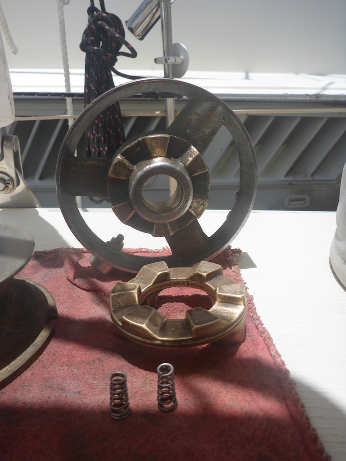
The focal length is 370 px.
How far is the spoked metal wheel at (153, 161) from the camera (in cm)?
37.1
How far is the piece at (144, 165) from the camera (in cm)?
37.1
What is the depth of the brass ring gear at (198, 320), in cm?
24.5
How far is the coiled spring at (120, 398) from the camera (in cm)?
23.9
